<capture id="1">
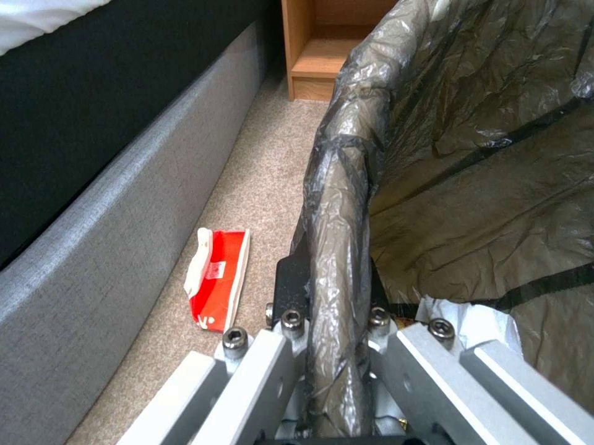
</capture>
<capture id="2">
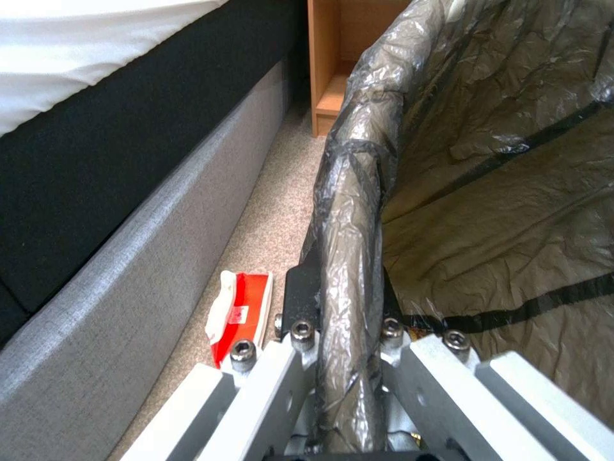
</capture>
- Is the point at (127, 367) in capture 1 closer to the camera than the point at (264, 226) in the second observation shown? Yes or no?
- yes
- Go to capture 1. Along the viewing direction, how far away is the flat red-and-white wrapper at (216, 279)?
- 540 mm
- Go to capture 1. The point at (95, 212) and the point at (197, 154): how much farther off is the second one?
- 178 mm
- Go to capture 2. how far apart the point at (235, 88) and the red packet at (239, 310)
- 326 mm
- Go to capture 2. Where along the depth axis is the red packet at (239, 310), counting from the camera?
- 564 mm
